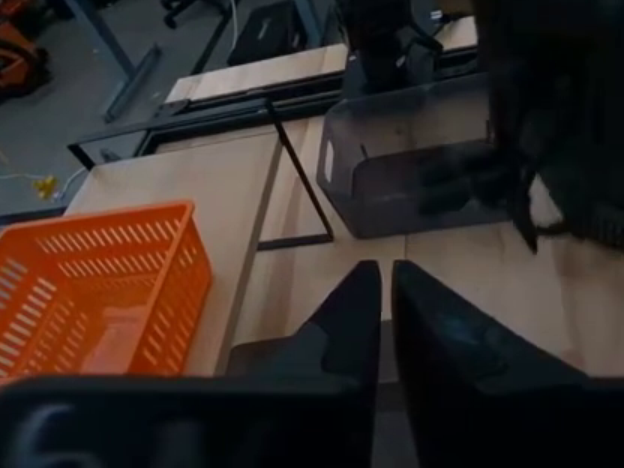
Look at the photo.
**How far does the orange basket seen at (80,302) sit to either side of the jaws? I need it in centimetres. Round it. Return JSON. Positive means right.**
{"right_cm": -20}

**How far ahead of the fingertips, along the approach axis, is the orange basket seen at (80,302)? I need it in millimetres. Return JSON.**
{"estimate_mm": 204}

